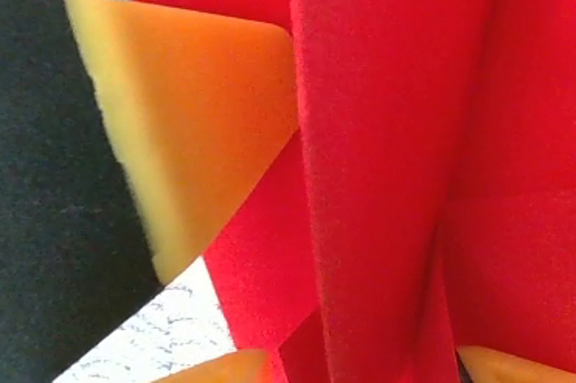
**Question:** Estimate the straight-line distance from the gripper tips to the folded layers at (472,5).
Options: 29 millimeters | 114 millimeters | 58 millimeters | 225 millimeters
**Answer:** 58 millimeters

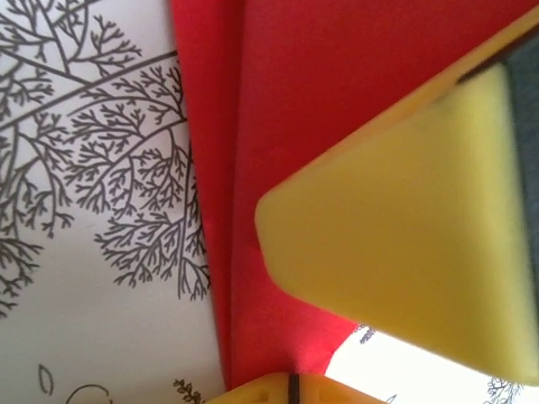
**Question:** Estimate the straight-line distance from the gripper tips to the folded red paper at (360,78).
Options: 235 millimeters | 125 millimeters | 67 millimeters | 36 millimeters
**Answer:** 67 millimeters

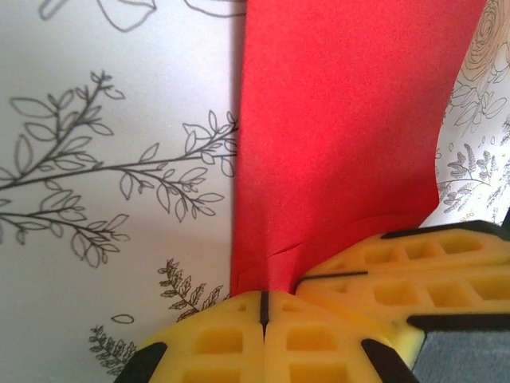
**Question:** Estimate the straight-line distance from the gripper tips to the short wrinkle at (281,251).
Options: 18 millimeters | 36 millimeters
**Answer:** 18 millimeters

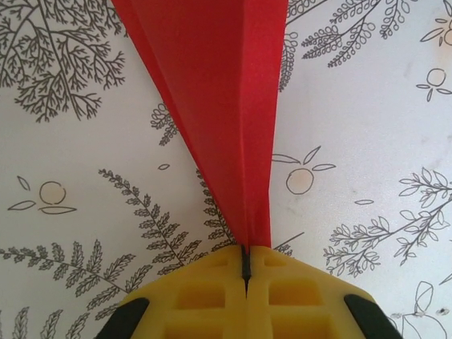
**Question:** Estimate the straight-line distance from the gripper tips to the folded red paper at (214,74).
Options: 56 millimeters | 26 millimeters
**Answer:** 56 millimeters

